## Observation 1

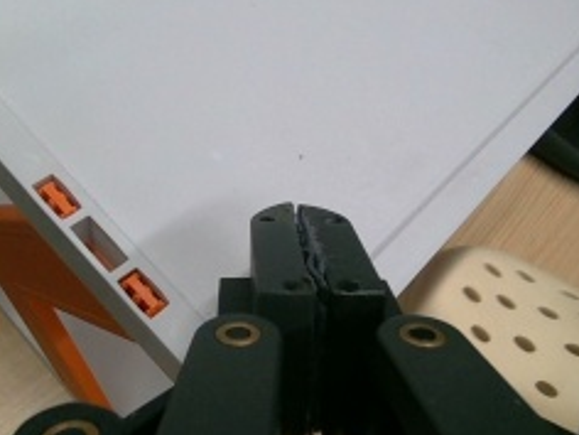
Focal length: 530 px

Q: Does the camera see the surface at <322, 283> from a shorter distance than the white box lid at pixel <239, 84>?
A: yep
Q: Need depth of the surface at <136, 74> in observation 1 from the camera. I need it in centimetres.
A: ~12.9 cm
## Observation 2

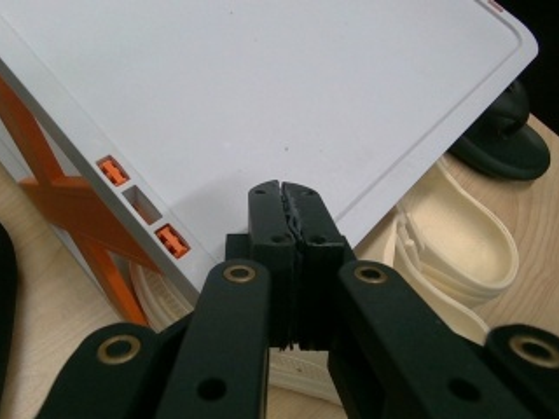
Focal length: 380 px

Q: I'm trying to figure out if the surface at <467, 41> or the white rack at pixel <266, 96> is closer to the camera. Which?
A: the white rack at pixel <266, 96>
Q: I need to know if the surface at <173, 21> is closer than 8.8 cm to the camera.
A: nope
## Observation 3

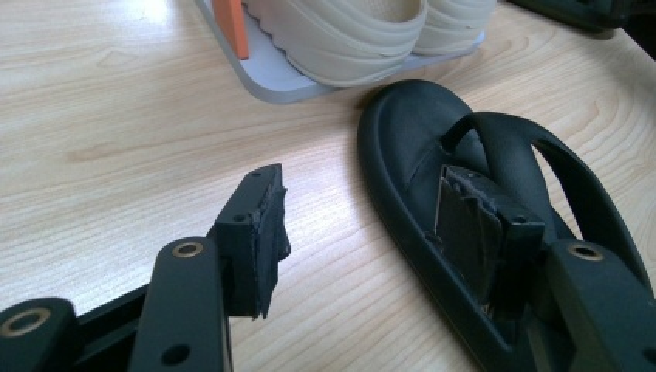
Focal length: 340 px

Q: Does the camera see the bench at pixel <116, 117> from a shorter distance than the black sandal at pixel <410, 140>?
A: yep
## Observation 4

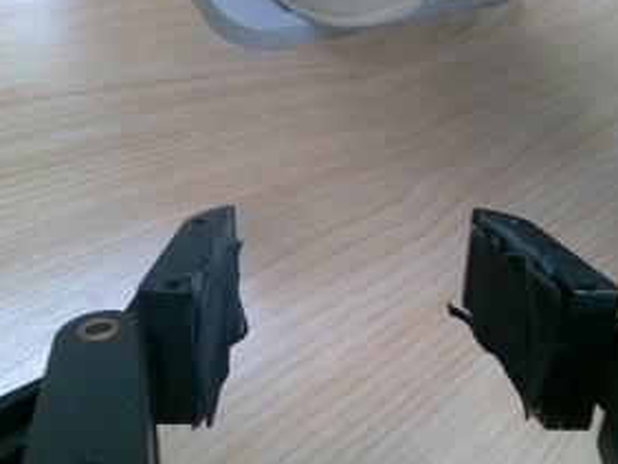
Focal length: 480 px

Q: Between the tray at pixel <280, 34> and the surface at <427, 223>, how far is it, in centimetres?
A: ~11.2 cm
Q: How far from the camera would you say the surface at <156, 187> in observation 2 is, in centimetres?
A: ~10.8 cm
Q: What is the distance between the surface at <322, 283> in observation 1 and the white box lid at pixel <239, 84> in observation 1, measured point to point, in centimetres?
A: ~7.3 cm
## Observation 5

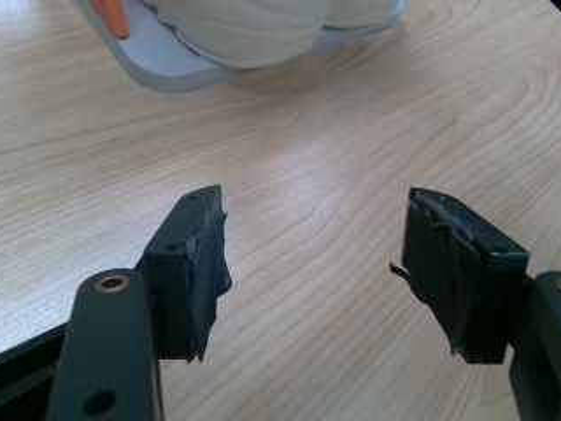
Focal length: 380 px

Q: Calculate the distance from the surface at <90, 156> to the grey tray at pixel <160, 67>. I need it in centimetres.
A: ~5.9 cm
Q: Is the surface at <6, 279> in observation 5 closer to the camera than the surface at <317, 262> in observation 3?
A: yep
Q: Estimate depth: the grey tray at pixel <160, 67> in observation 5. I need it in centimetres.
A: ~19.2 cm
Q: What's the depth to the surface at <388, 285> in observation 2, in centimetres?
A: ~7.3 cm
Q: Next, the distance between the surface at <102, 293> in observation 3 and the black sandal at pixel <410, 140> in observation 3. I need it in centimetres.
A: ~18.3 cm
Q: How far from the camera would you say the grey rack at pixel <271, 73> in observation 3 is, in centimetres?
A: ~21.3 cm
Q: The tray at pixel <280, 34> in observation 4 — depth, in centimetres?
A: ~22.4 cm
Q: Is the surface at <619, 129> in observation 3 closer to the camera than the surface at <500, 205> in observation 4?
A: nope
